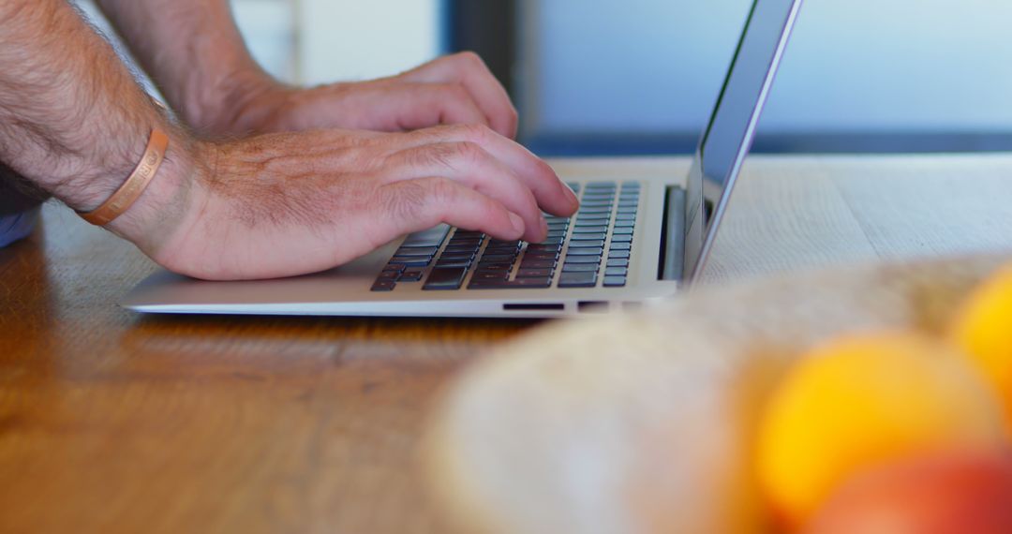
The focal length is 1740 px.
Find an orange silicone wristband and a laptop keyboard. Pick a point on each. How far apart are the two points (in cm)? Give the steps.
Orange silicone wristband: at (131, 182), depth ≈ 78.2 cm
Laptop keyboard: at (524, 259), depth ≈ 76.8 cm
Difference in the image plane ≈ 18.0 cm
Depth difference = 78.2 − 76.8 = 1.4 cm
Straight-line distance = √(difference in the image plane² + depth difference²) = √(18.0² + 1.4²) = 18.1 cm
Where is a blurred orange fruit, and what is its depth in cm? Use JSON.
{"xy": [867, 414], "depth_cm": 46.7}
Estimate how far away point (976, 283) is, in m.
0.514
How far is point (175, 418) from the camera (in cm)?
62.4
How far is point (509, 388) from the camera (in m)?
0.462
